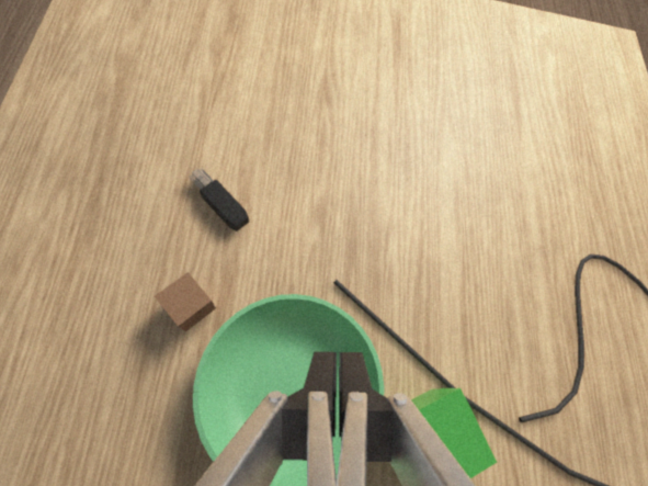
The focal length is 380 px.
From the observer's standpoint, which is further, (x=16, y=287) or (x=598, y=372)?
(x=598, y=372)

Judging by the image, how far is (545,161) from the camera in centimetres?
34.5

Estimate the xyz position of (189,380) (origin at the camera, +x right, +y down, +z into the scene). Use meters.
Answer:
(-0.084, 0.086, 0.240)

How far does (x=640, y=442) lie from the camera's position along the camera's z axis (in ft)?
0.86

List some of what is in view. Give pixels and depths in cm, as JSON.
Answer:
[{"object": "bowl", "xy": [271, 363], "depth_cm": 24.6}, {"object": "block", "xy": [185, 302], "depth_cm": 23.4}, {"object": "plug", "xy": [219, 200], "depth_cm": 27.4}]

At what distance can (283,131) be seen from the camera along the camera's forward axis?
0.32m

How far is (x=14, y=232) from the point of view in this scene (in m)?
0.26

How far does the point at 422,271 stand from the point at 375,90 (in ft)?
0.57

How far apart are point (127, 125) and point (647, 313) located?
43.8cm

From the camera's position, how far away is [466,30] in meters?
0.40

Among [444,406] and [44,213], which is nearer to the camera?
[444,406]

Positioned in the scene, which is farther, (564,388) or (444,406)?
(564,388)

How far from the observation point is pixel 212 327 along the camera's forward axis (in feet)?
0.83

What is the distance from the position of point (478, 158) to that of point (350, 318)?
195 mm

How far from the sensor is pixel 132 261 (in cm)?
26.3

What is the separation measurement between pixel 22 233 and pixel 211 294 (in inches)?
5.12

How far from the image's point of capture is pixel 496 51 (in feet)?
1.28

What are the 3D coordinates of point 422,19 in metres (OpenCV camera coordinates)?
(0.101, -0.227, 0.391)
